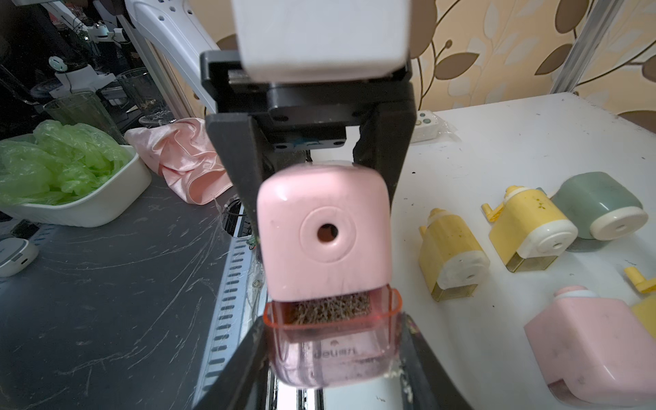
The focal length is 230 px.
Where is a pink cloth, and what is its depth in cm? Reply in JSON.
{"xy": [181, 160], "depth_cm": 47.6}
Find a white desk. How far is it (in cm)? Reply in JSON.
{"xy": [497, 149], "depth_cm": 46.7}
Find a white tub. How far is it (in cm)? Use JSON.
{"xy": [89, 202], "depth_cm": 38.4}
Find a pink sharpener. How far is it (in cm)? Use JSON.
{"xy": [325, 234], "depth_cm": 9.1}
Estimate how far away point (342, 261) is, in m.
0.09
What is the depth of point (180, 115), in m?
0.58
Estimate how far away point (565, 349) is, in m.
0.20
